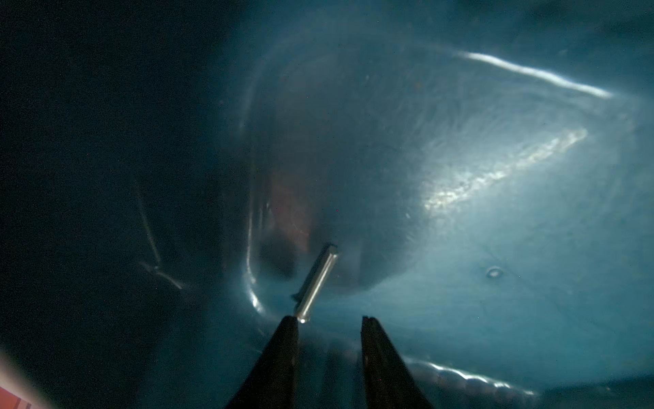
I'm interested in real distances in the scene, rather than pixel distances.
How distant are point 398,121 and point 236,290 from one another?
110 millimetres

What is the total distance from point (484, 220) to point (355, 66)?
0.07 meters

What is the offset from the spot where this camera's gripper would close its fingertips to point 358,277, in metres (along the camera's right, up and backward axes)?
(0.014, 0.017, -0.011)

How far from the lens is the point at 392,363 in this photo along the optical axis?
68 mm

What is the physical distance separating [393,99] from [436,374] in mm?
137

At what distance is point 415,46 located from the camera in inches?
2.51

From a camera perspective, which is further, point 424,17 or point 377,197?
point 377,197

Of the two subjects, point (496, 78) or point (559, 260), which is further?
point (559, 260)

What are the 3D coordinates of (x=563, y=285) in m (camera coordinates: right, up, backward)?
(0.095, -0.032, -0.091)

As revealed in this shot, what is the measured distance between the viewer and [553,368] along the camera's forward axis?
11.3cm

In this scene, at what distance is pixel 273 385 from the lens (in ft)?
0.20

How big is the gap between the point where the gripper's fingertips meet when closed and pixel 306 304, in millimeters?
25

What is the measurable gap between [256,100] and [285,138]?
1.5cm

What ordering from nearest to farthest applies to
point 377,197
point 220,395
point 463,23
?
1. point 463,23
2. point 377,197
3. point 220,395

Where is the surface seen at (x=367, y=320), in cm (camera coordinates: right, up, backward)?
(1.6, -4.4, -9.0)

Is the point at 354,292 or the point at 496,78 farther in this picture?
the point at 354,292

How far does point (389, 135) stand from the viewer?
7.6 centimetres

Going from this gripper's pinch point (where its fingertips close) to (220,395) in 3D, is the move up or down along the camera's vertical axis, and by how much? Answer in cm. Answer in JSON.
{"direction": "down", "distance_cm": 3.6}

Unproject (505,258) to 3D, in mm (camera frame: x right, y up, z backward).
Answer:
(70, -21, -90)

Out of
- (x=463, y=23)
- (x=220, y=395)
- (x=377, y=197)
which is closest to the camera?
(x=463, y=23)

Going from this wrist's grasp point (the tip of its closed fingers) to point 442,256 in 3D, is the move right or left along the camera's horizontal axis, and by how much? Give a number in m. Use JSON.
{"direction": "right", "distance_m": 0.047}

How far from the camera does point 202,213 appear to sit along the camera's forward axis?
0.333ft

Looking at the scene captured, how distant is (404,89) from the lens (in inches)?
2.71

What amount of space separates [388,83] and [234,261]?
0.325 ft

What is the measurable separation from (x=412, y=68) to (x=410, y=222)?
0.05 metres

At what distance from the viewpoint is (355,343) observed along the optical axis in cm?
12.8

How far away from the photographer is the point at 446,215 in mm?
86
